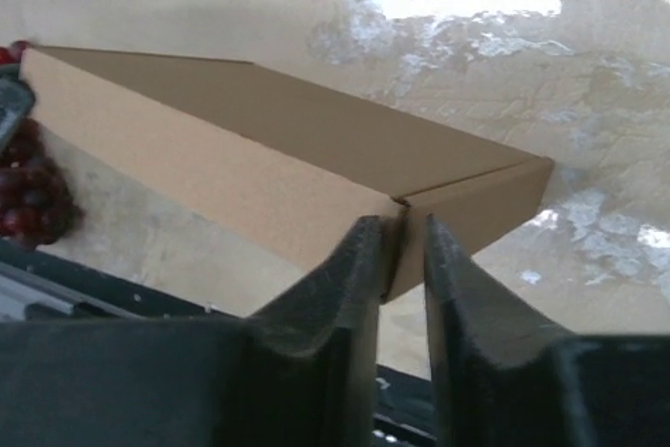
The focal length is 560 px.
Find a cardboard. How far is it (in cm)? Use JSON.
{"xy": [281, 157], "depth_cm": 16.2}
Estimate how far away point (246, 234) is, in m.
0.173
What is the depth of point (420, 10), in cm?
28.4
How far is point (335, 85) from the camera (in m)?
0.318
